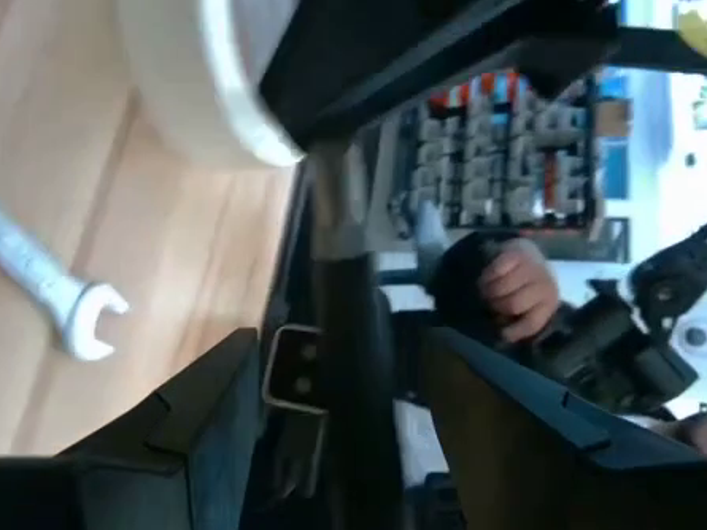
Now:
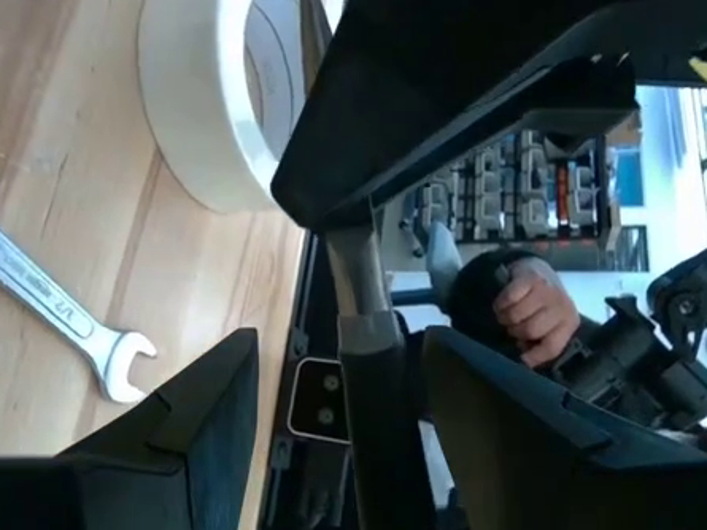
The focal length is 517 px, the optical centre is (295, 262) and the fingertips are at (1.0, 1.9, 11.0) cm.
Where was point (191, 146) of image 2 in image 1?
[169, 91]
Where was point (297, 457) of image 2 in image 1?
[273, 427]
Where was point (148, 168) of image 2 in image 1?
[122, 113]
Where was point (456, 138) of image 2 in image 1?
[444, 54]
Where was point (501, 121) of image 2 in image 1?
[489, 45]
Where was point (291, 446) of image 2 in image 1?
[267, 415]
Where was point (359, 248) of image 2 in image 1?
[341, 158]
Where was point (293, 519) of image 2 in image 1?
[266, 488]
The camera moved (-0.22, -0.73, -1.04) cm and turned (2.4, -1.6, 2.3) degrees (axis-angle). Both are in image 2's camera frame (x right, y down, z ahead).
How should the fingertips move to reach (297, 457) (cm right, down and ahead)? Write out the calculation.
Match in image 1: (273, 427)
Lens distortion: small
With the camera's turn undone = (273, 427) rotated by (-2.4, 1.6, -2.3) degrees = (294, 452)
Disparity in y = 452 - 457 = -5 px, too small to triangulate
Depth: about 29.1 cm
Right of the camera: about 0.2 cm
Down from the camera: about 11.1 cm
From the fingertips = (right, down, depth) - fingertips = (0.2, 11.1, 29.1) - (1.0, 1.9, 11.0) = (-0.8, 9.2, 18.1) cm
Between the fingers? no
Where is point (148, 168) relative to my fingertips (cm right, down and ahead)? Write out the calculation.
Match in image 1: (122, 113)
Lens distortion: small
With the camera's turn undone = (122, 113) rotated by (-2.4, 1.6, -2.3) degrees = (134, 144)
Disparity in y = 144 - 168 = -24 px
Pixels from centre = 144 - 262 = -118 px
Depth = (focal length * move down - pixels from centre * move ahead) / disparity = (517 * (-0.73) - (-118) * (-1.04)) / (-24) = (-377.41 - 122.72) / (-24) = -500.13 / (-24) = 20.8 cm
Right of the camera = (x - centre x) * depth / focal length = (148 - 295) * 20.8 / 517 = -5.9 cm
Down from the camera = (y - centre y) * depth / focal length = (168 - 262) * 20.8 / 517 = -3.8 cm
From the fingertips = (right, down, depth) - fingertips = (-5.9, -3.8, 20.8) - (1.0, 1.9, 11.0) = (-6.9, -5.7, 9.8) cm
Between the fingers? no
